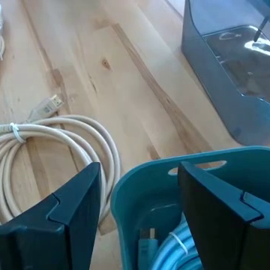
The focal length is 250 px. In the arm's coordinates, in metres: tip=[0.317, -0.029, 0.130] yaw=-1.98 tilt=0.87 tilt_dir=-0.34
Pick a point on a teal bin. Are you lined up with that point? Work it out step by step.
Teal bin: pixel (258, 172)
Where the gripper would land if it went straight down: (145, 225)
Error right in the image ≈ 0.095 m
Error up in the image ≈ 0.035 m
Image right, in the arm's axes = (cos(yaw), sin(yaw)) = (cos(-1.98), sin(-1.98)) = (-0.398, -0.917)
Image up, in the arm's axes = (-sin(yaw), cos(yaw)) = (0.917, -0.398)
Move = error right · image right + error up · image up = 0.095 · (-0.398, -0.917) + 0.035 · (0.917, -0.398) = (-0.006, -0.101) m
Target = tip + move = (0.317, -0.029) + (-0.006, -0.101) = (0.311, -0.130) m
Distance to move = √((-0.006)² + (-0.101)²) = 0.101 m
Lined up (within 0.02 m)? 0.101 ≥ 0.02, so no
